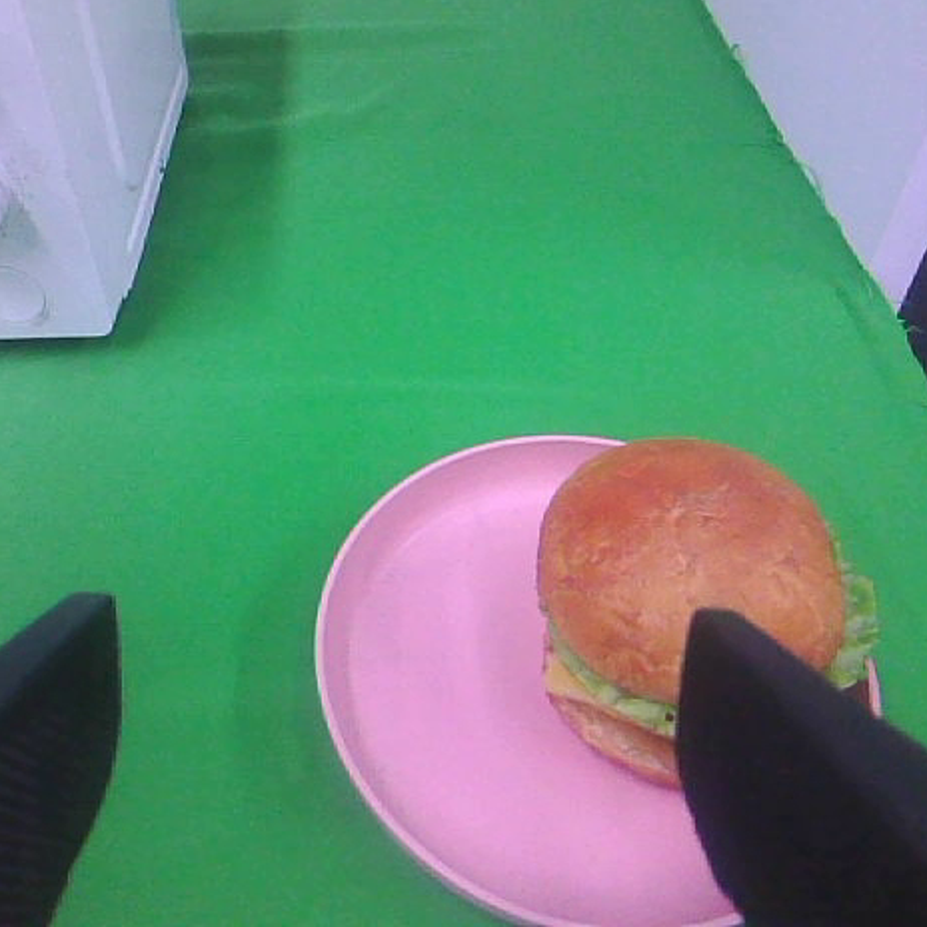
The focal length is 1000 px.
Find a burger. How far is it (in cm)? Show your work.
Location: (690, 578)
Endpoints: (543, 671), (821, 518)
Size in the image = sqrt((821 - 543)**2 + (671 - 518)**2) = 317 px
True size ~ 11.1 cm
Distance = focal length * true size / size in the image = 1000 * 11.1 / 317 = 35.0 cm
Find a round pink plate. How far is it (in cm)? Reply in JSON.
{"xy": [430, 710], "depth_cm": 37.9}
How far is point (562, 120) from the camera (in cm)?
72.1
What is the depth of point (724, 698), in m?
0.11
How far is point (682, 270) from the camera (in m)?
0.59
